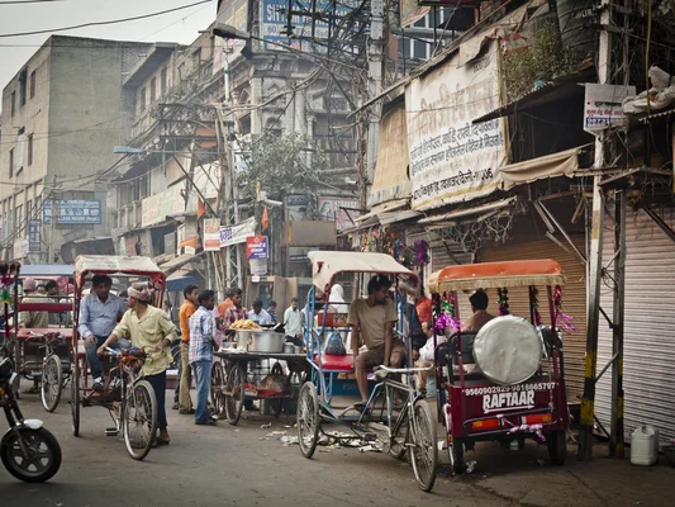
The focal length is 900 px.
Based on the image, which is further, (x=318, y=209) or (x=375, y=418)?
(x=318, y=209)

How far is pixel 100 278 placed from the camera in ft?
39.5

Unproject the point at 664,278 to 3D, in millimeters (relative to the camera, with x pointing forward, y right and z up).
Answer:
(10224, 3695, -279)

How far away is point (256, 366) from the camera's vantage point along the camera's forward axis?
1321 centimetres

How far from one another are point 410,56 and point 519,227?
1885 cm

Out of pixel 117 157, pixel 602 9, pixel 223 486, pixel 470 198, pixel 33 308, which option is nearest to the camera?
pixel 223 486

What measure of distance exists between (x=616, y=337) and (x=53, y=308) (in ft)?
35.8

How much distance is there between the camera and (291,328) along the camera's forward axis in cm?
2086

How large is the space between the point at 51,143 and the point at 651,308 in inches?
1938

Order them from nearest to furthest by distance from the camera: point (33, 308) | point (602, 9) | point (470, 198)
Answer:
point (602, 9) → point (470, 198) → point (33, 308)

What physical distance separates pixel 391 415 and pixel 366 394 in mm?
579

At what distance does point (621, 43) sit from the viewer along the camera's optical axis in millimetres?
9823

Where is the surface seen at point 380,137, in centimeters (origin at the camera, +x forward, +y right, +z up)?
(1921, 92, 246)

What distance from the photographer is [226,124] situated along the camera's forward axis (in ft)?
86.8

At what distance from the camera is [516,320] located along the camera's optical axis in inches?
343

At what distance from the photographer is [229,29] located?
65.7 ft

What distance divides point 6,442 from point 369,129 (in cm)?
1258

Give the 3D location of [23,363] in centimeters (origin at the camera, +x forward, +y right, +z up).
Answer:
(1555, -542, -189)

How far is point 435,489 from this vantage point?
26.9 feet

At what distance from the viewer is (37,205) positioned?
182 ft

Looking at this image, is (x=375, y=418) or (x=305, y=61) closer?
(x=375, y=418)

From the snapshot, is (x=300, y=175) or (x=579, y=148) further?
(x=300, y=175)

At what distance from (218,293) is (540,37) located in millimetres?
19119
